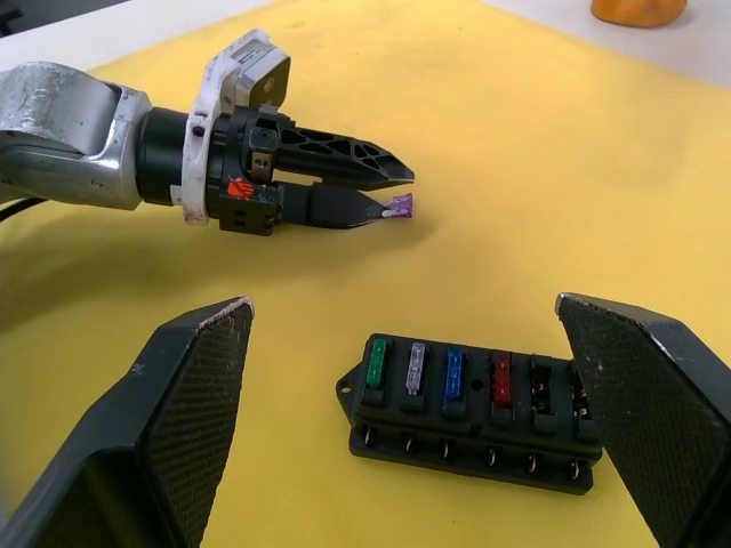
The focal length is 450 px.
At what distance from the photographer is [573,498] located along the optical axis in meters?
0.17

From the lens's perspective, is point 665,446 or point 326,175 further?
point 326,175

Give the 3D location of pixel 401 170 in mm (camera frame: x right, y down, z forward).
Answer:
(18, -58, 262)

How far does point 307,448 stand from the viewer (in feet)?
0.60

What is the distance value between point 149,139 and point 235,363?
180 mm

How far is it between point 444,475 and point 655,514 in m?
0.11

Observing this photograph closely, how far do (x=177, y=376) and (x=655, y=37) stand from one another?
22.41 inches

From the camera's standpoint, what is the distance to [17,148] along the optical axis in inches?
8.23

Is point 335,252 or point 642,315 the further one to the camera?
point 335,252

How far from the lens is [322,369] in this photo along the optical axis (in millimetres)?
207

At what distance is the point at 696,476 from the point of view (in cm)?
6.3

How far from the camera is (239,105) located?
24.1cm

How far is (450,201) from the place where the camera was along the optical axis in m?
0.28

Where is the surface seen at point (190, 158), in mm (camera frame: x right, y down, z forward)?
(-88, -56, 222)

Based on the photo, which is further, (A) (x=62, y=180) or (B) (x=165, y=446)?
(A) (x=62, y=180)

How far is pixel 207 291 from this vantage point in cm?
23.5

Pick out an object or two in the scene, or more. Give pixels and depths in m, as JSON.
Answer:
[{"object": "black fuse box", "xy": [474, 411], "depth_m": 0.170}]

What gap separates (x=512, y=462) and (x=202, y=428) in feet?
0.45
